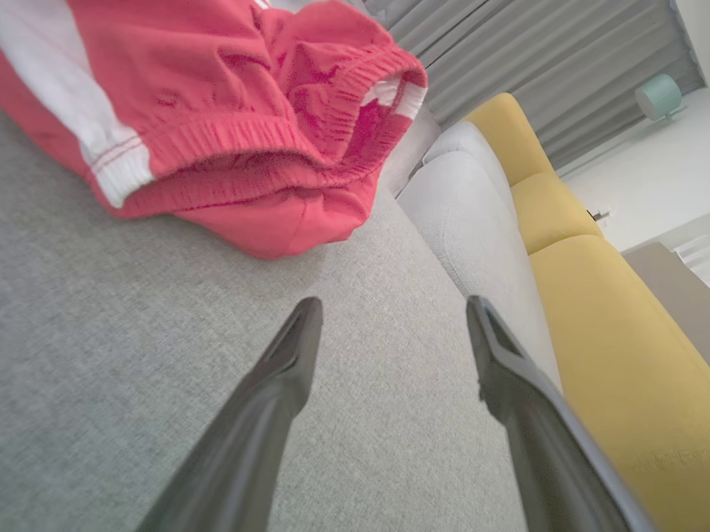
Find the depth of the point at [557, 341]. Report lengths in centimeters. 105.5 cm
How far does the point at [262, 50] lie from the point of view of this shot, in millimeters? 149 mm
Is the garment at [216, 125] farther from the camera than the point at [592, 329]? no
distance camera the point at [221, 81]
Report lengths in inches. 5.5 in
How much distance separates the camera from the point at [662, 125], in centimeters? 267.2 cm
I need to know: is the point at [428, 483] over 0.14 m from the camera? yes
